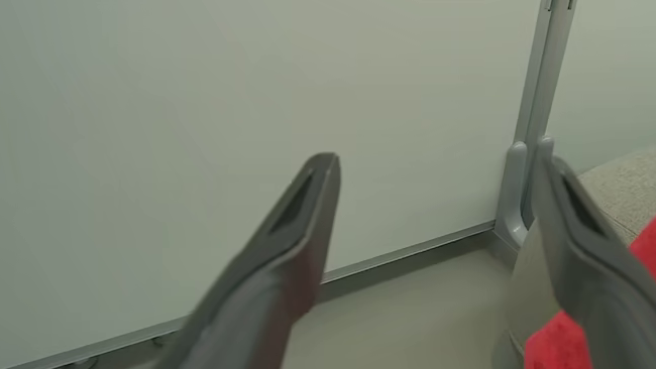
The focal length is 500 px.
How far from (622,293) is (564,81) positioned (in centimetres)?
80.6

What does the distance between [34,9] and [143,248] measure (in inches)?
10.98

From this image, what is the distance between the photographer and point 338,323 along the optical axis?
0.774 meters

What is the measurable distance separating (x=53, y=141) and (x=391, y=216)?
1.433ft

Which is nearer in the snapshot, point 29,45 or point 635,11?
point 29,45

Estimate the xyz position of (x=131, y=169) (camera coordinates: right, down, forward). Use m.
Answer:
(-0.203, -0.017, 0.565)

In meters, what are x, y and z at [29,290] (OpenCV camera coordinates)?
(-0.312, 0.112, 0.590)

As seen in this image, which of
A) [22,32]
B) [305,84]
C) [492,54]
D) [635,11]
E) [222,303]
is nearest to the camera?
[222,303]

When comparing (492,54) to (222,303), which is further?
(492,54)

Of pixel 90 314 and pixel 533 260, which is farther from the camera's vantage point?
pixel 90 314

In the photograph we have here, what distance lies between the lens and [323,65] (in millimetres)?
589

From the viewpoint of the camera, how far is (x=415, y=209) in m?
0.768

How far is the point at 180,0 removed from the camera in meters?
0.497

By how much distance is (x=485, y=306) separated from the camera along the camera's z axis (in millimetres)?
788

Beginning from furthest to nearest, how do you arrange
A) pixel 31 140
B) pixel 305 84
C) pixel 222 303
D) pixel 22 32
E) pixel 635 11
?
pixel 635 11
pixel 305 84
pixel 31 140
pixel 22 32
pixel 222 303

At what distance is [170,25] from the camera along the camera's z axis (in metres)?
0.506

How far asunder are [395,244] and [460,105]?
0.806ft

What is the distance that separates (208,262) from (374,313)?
0.901ft

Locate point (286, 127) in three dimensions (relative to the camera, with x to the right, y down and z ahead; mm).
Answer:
(-48, -70, 612)

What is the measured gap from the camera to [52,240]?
22.54 inches

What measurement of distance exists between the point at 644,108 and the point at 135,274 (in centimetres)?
92.7

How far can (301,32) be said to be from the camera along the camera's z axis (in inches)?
21.98

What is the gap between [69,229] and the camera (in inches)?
22.56
